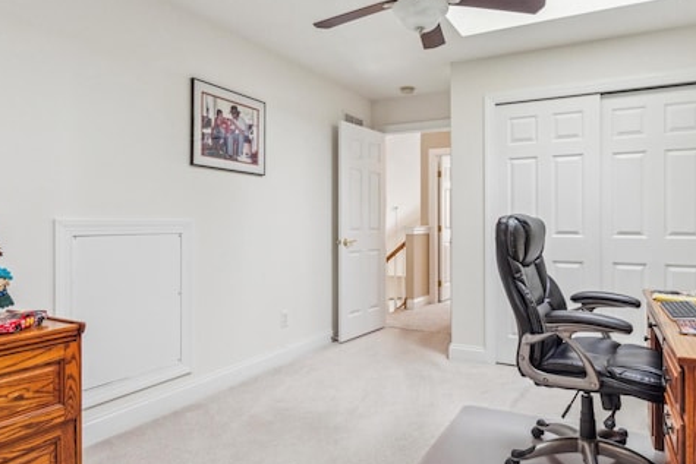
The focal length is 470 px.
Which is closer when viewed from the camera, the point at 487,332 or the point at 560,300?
the point at 560,300

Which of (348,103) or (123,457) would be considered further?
(348,103)

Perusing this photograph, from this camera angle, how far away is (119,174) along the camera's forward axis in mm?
2617

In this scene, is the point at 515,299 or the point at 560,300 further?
the point at 560,300

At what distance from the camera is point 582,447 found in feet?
6.25

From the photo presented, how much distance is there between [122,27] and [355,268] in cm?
266

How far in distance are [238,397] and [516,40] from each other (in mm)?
3056

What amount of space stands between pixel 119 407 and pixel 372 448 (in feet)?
4.50

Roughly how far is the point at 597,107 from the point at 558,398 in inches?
79.7

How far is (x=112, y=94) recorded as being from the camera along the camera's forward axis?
2.57 metres

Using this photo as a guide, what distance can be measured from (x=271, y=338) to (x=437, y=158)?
386 cm

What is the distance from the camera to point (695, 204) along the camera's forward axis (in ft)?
9.63

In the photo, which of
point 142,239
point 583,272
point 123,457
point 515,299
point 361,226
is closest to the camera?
point 515,299

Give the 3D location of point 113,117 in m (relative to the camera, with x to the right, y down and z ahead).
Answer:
(-1.23, -0.60, 2.58)

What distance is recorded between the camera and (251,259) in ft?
11.4

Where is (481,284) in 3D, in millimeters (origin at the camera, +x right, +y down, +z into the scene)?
(1062, 419, 3634)

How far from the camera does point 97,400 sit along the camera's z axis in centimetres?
246

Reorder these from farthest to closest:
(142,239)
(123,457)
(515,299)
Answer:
(142,239), (123,457), (515,299)

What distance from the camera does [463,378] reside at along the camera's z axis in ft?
10.7

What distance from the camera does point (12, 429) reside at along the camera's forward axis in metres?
1.67

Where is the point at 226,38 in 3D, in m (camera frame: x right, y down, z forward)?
(-0.81, -1.30, 3.23)

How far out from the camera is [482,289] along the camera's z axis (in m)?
3.63

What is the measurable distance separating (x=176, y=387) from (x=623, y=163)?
3298 millimetres
